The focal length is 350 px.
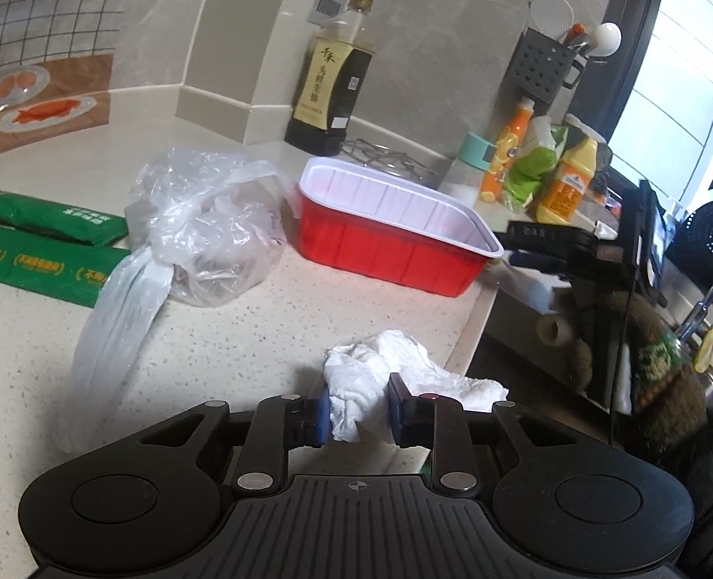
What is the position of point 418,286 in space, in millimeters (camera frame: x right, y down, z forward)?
(49, -3, 274)

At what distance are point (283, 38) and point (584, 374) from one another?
1.743 feet

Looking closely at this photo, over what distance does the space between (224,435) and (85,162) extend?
38.9 cm

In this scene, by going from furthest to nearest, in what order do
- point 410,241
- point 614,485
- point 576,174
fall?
point 576,174 → point 410,241 → point 614,485

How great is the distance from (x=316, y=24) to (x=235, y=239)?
0.440m

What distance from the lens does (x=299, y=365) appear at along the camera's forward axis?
7.10 inches

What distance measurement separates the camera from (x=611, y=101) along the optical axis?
645 millimetres

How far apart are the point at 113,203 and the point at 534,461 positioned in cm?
33.2

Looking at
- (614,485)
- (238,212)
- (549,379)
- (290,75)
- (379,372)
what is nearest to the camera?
(614,485)

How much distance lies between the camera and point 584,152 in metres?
0.527

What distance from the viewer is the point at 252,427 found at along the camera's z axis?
8.0 centimetres

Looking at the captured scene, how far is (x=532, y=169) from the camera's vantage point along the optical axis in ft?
1.943

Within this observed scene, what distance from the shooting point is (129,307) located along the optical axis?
0.457 feet

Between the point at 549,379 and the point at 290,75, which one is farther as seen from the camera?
the point at 290,75

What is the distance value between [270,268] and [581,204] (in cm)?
80.3

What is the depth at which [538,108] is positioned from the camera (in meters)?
0.534

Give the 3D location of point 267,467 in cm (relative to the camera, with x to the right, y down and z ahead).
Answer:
(-1.9, 3.7, 6.4)

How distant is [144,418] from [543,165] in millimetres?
710

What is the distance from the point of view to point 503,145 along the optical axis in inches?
21.32

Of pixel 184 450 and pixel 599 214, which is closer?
pixel 184 450

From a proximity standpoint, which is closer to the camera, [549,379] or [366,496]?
[366,496]

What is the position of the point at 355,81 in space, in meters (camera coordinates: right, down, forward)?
(-0.001, -0.304, 0.439)

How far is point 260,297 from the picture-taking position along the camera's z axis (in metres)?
0.212
